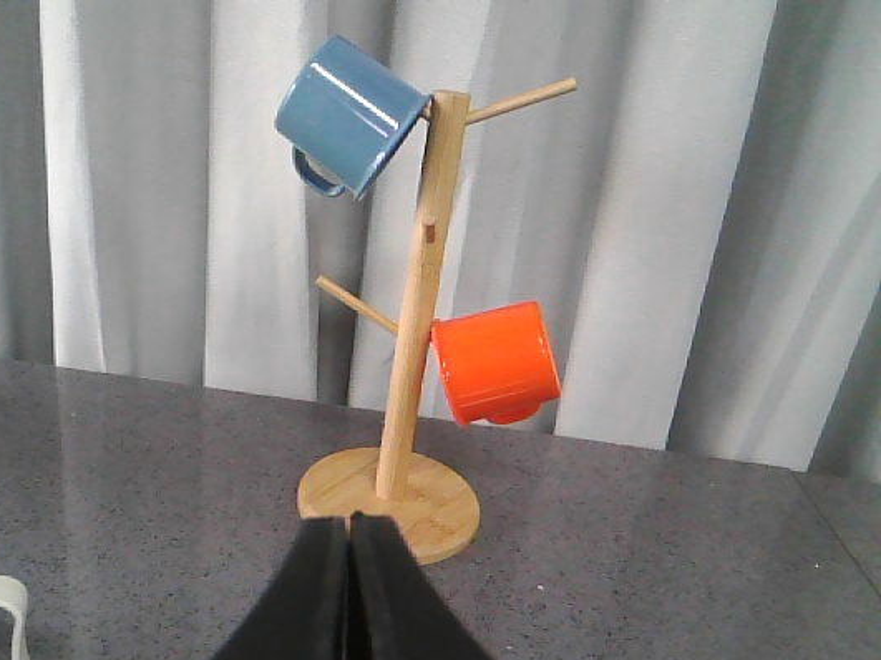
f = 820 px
Going to the orange mug after the cup, would the gripper head left or right?
(A) right
(B) left
(A) right
Suppose the robot spins its wrist half a turn around the camera's viewing axis. Would the cup then appear right or left of the orange mug?
(A) right
(B) left
(A) right
